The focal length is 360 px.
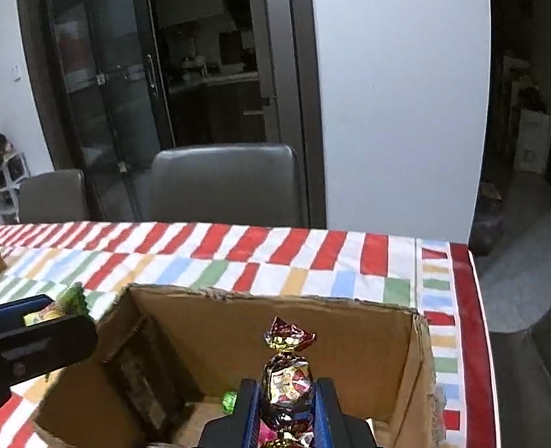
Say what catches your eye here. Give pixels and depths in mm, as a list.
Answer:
- table (223, 247): 596 mm
- open cardboard box (374, 357): 242 mm
- foil candy (288, 387): 106 mm

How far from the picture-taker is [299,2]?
107.3cm

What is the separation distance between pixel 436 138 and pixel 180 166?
2.884ft

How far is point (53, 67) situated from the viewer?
5.214 ft

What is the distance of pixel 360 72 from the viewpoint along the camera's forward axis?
1143mm

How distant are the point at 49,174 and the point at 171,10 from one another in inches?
124.81

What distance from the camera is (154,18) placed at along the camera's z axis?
4.483ft

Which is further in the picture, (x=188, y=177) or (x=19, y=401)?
(x=188, y=177)

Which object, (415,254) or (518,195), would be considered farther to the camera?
(518,195)

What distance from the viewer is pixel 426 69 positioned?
1059 mm

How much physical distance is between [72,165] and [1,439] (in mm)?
1953

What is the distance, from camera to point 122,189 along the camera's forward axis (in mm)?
1914

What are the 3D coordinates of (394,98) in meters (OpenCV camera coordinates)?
(0.402, -0.448, 1.149)

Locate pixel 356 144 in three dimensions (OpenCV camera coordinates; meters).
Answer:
(0.291, -0.300, 1.278)

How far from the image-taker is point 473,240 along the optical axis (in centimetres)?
164.1

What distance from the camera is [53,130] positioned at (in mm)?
1745

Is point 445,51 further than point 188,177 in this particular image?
Yes

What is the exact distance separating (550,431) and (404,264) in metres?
0.431
